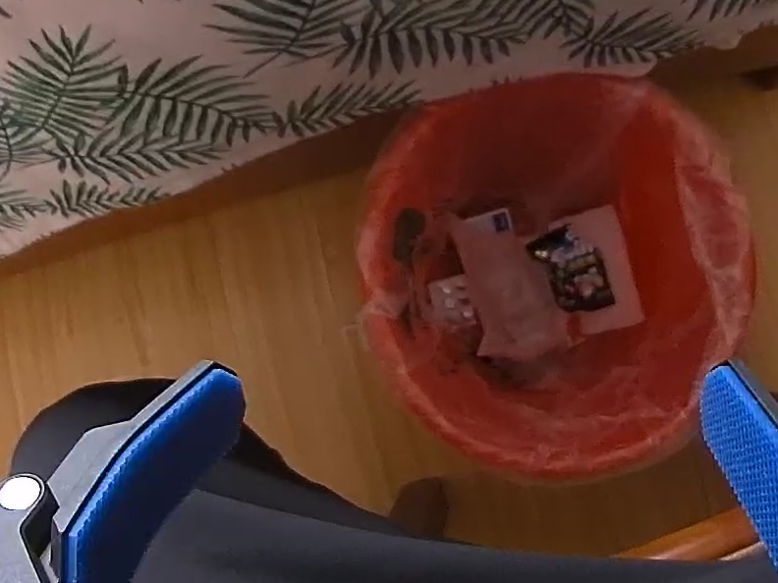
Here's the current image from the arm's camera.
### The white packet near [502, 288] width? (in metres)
Looks like 0.079 m.

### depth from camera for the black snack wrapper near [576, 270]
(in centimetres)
Looks like 59.5 cm.

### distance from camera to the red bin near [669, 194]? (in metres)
The red bin near [669, 194] sits about 0.465 m away.

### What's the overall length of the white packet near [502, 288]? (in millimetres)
Roughly 161 mm at its longest.

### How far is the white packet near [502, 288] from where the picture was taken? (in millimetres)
I'd estimate 603 mm.

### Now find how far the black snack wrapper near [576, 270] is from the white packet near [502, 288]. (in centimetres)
Close to 7.6 cm.

